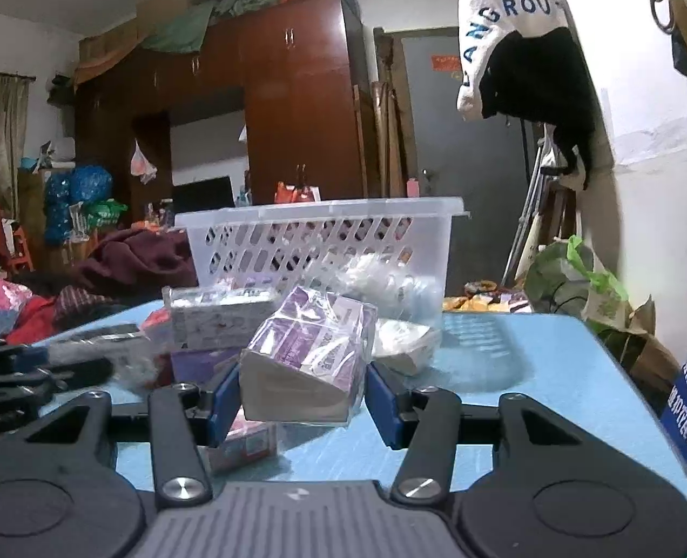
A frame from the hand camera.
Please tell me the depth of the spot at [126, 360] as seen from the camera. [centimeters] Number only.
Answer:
20.3
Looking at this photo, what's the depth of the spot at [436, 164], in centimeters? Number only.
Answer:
258.2
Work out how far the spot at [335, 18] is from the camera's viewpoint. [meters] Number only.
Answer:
2.242
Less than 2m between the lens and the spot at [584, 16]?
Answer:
yes
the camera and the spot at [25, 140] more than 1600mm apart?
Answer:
yes
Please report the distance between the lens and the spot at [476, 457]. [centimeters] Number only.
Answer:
19.2
